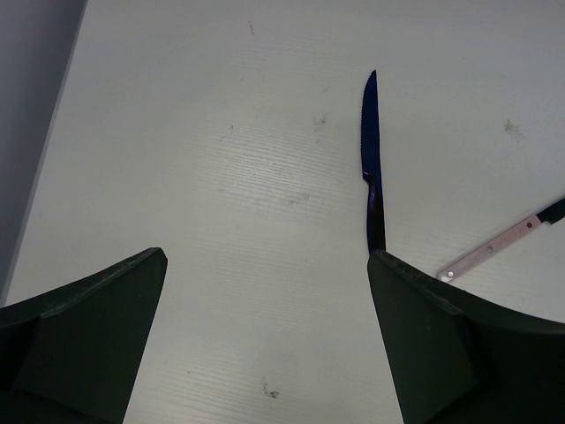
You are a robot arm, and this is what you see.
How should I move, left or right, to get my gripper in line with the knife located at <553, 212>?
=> right
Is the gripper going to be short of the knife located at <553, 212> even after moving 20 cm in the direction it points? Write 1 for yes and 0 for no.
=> 0
